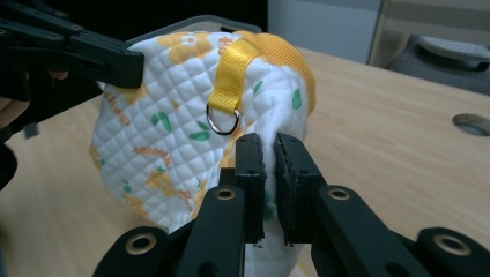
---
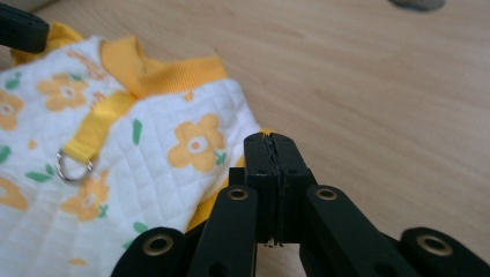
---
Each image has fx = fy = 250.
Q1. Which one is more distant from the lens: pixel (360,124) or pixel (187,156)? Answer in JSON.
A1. {"result": "pixel (360,124)"}

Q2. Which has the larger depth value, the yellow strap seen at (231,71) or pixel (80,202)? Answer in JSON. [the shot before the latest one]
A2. {"result": "pixel (80,202)"}

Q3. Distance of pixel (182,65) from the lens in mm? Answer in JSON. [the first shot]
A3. {"result_mm": 148}

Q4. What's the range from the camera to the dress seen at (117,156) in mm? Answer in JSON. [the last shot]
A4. {"result_mm": 137}

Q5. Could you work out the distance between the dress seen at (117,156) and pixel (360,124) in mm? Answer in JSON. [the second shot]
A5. {"result_mm": 144}

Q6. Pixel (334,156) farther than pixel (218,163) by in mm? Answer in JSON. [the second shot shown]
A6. {"result_mm": 36}

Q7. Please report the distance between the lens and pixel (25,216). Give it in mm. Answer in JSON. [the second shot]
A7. {"result_mm": 128}

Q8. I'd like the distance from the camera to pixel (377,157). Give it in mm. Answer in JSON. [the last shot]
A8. {"result_mm": 141}

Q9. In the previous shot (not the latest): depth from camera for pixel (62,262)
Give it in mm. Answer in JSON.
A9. {"result_mm": 252}

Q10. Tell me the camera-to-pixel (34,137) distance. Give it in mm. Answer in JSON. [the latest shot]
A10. {"result_mm": 147}

